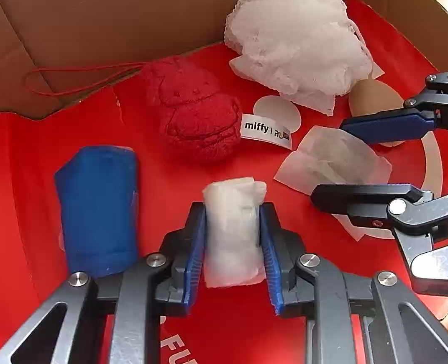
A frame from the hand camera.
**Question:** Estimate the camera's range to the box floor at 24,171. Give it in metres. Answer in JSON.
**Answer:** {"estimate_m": 0.122}

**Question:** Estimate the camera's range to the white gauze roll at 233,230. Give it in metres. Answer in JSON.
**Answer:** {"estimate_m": 0.110}

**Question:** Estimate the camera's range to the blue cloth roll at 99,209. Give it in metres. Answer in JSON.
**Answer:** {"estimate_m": 0.118}

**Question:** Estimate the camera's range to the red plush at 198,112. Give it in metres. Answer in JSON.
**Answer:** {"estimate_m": 0.124}

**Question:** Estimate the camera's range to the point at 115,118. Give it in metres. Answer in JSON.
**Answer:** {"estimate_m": 0.150}

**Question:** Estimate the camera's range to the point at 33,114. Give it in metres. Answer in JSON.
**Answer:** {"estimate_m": 0.139}

